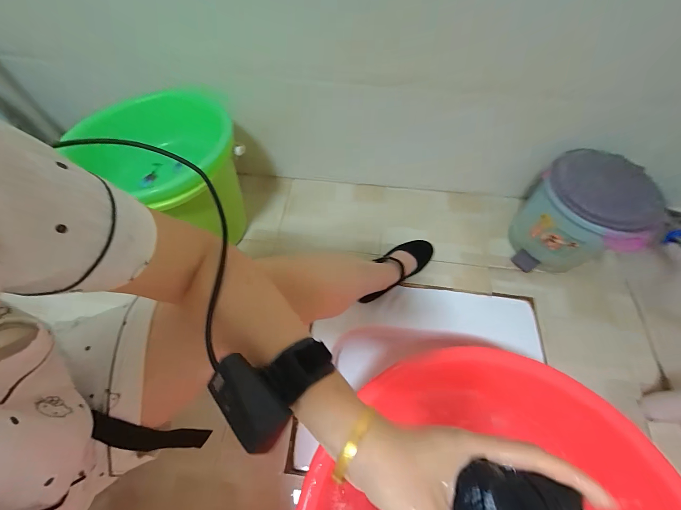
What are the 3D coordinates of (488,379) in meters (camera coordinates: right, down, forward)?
(0.256, 0.215, 0.518)

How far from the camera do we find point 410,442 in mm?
199

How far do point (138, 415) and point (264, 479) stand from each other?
36.6 cm

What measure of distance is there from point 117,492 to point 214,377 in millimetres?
577

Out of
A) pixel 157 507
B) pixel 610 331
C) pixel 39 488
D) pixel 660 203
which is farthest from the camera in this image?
pixel 610 331

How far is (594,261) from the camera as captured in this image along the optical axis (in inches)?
31.92

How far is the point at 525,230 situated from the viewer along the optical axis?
2.770 ft

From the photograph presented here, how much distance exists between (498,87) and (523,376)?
0.585 metres

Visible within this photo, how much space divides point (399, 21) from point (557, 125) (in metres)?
0.581

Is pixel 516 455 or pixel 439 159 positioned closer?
pixel 516 455

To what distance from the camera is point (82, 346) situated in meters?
0.328

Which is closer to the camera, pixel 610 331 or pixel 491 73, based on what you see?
pixel 491 73

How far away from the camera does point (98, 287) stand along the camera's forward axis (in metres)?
0.212

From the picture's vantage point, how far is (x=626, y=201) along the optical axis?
2.229 feet

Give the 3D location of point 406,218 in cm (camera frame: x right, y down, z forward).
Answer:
(19.4, -10.7, 87.9)

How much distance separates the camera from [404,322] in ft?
2.505

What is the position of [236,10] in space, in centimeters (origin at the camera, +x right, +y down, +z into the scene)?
(-11.4, -26.9, 33.3)

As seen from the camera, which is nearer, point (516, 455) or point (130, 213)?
point (516, 455)

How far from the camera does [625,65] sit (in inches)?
23.39

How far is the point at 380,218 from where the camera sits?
2.918 feet

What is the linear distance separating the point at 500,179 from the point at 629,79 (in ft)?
1.082

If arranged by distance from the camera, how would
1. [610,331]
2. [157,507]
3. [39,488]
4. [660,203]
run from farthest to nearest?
[610,331] > [660,203] > [157,507] > [39,488]

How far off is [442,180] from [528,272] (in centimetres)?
36.0
